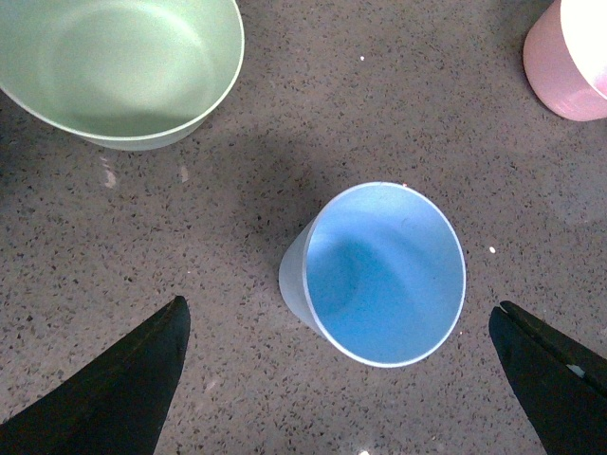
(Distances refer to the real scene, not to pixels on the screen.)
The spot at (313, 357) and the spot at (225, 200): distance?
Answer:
10.5 cm
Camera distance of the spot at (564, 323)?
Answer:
28.3 cm
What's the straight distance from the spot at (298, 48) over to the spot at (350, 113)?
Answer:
5.6 cm
